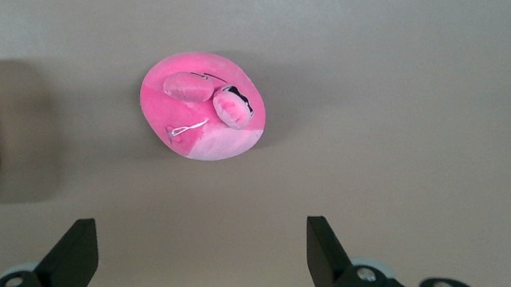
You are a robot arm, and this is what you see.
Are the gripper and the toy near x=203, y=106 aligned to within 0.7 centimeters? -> Nope.
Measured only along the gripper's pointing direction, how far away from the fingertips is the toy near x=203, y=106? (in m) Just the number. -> 0.278
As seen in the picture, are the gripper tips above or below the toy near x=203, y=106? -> Below.
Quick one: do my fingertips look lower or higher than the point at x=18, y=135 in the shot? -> Lower.
